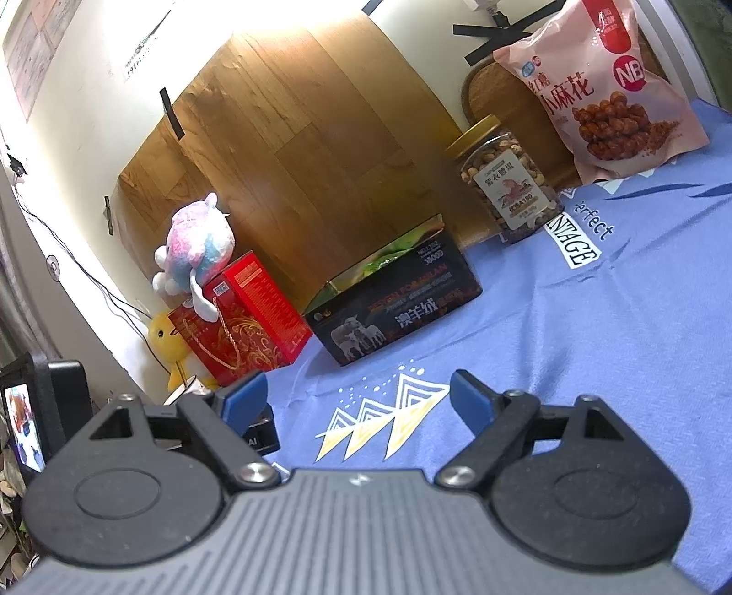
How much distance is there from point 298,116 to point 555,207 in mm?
388

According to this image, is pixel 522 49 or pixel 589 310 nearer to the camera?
pixel 589 310

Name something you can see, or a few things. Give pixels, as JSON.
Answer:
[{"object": "small lit screen", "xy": [23, 421]}]

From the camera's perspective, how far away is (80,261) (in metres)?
0.70

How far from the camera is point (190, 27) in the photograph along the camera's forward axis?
42.5cm

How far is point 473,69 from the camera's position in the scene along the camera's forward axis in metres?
0.39

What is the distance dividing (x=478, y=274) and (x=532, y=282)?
0.11 meters

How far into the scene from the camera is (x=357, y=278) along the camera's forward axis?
490mm

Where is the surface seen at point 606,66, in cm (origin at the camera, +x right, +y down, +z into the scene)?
(26.5, -24.7, 23.1)

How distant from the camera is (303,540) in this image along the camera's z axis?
39 mm

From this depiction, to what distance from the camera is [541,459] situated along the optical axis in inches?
2.11

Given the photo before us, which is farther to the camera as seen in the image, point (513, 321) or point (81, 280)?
point (81, 280)

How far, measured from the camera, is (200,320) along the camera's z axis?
56.5cm

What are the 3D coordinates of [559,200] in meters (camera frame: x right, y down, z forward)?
(0.244, -0.117, 0.357)

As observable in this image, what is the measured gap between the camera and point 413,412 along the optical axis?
0.26 metres

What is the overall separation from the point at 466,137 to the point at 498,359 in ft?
0.90

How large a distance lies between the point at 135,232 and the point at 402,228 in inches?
23.71

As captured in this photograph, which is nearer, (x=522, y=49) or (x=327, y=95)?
(x=522, y=49)
